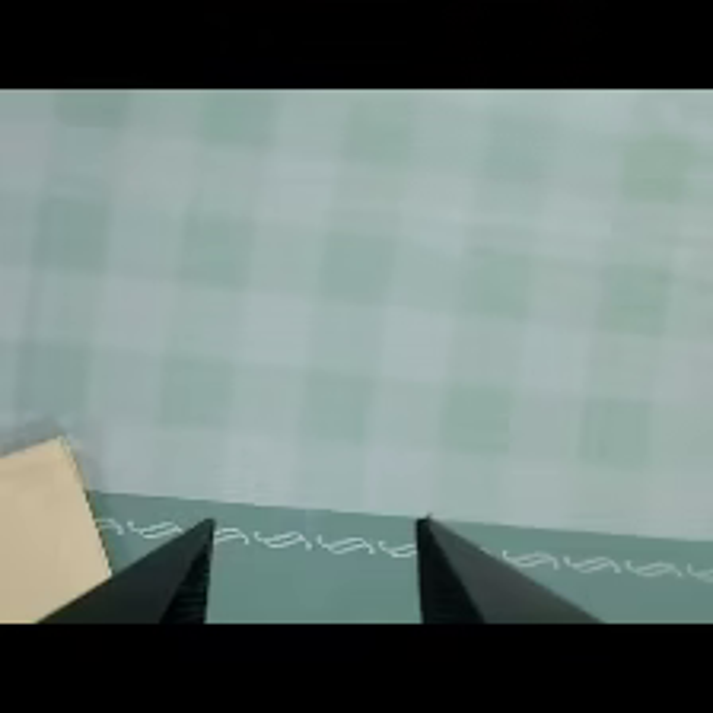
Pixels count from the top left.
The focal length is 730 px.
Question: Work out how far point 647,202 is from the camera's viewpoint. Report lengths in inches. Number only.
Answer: 16.6

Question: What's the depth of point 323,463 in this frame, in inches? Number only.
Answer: 16.4

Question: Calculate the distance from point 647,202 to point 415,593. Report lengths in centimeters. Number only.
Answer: 26.2

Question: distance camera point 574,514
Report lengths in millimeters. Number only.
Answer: 422

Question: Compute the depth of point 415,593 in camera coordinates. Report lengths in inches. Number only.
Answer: 16.5

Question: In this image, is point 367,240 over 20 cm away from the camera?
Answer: Yep.

